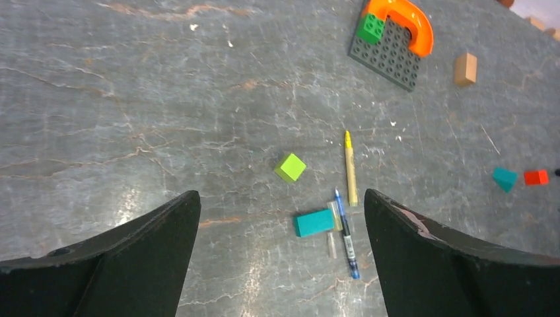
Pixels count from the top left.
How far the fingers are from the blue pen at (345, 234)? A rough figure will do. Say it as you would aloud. Two hundred fifty-six millimetres.
